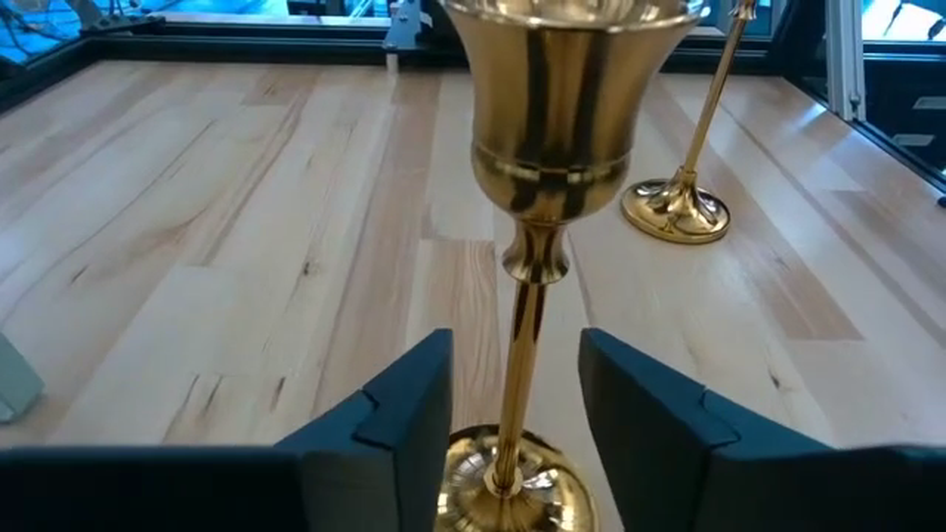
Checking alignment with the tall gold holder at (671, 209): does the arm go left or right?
right

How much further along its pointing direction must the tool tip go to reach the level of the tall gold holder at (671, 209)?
approx. 20.1 cm

